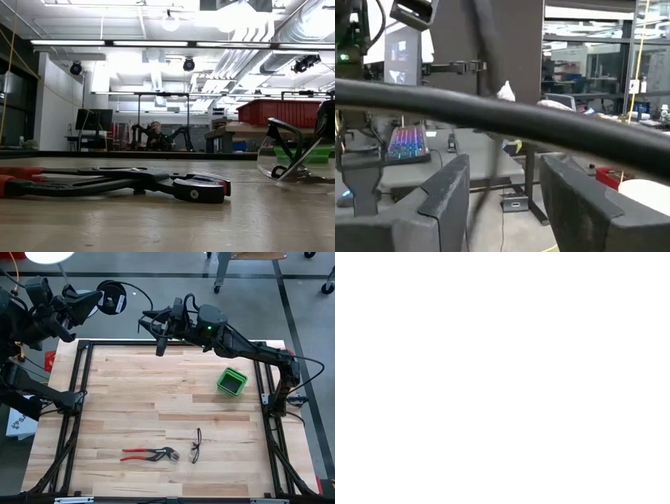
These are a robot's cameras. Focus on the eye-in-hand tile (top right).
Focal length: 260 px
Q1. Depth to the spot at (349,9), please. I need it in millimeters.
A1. Around 242 mm.

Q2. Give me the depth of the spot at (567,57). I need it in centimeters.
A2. Maybe 375.1 cm.

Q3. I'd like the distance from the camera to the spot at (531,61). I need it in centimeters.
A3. I'd estimate 350.0 cm.

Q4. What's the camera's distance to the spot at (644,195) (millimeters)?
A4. I'd say 1469 mm.

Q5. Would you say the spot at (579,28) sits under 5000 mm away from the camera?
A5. Yes.

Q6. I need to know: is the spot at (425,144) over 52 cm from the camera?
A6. Yes.

